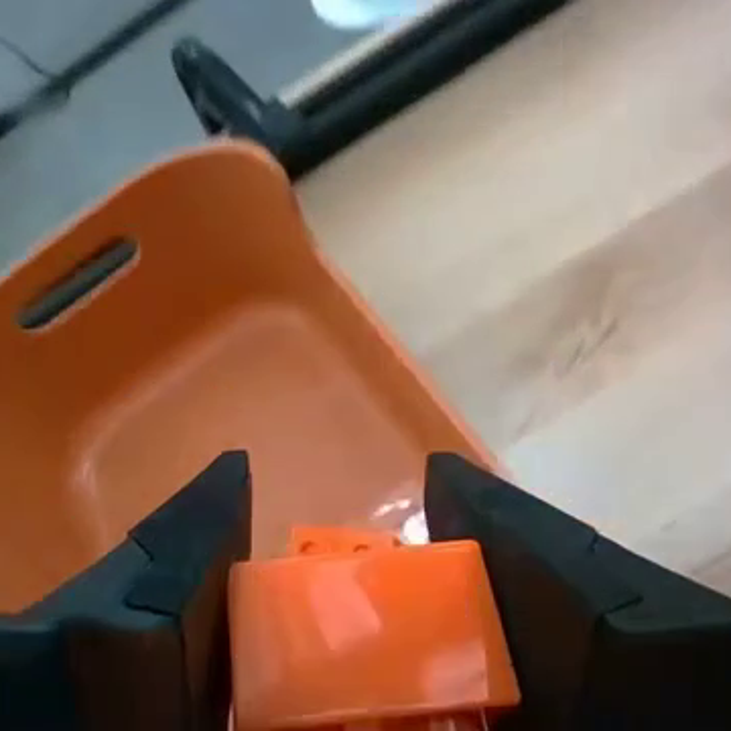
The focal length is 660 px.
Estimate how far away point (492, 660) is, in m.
0.073
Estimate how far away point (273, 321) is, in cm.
25.0
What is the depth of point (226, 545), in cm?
7.8
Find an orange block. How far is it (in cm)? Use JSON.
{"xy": [372, 622], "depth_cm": 7.5}
